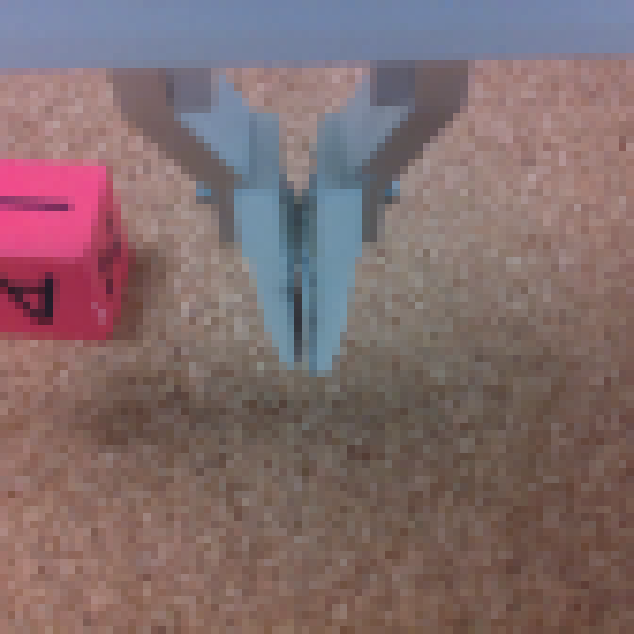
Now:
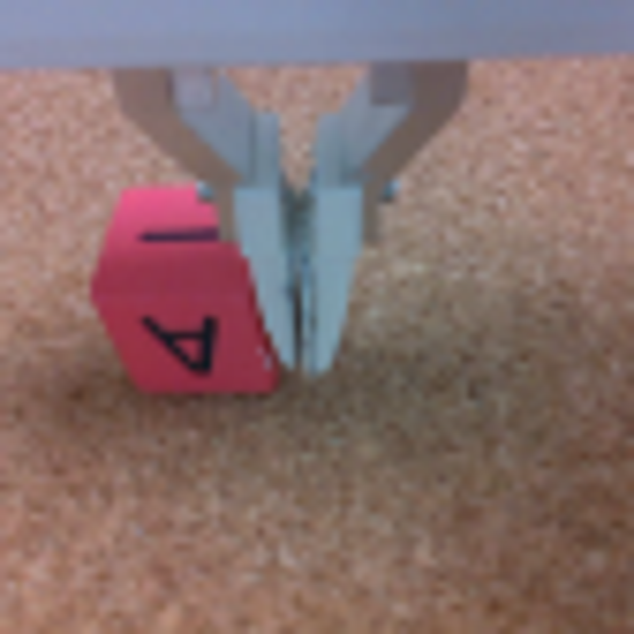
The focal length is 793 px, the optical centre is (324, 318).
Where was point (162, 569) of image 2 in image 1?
out of view
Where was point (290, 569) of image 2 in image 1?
out of view
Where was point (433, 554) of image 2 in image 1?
out of view
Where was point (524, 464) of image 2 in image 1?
[81, 378]
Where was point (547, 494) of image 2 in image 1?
[92, 402]
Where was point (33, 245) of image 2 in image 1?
out of view
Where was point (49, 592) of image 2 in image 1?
out of view
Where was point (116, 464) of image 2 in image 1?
out of view
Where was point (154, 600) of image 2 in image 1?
out of view
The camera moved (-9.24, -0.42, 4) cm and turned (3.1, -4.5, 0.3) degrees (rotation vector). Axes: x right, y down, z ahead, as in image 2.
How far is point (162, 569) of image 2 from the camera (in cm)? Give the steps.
Same point in image 1: out of view, so can't triangulate
Estimated depth ≈ 16.3 cm
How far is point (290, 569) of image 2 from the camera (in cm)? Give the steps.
Same point in image 1: out of view, so can't triangulate
Estimated depth ≈ 16.2 cm
